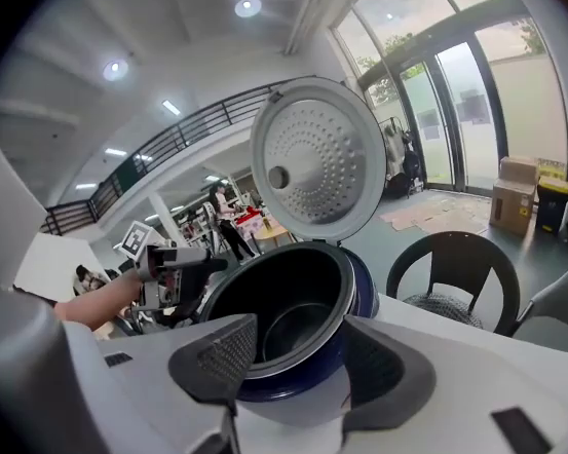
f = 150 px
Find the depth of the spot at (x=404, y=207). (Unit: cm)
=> about 248 centimetres
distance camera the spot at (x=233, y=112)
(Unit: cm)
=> about 434 centimetres
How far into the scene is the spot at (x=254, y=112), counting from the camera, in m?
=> about 4.42 metres
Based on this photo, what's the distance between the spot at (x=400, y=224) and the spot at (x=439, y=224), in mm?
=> about 595 millimetres
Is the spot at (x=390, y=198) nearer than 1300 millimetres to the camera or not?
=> nope
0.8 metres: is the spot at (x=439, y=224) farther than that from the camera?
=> yep
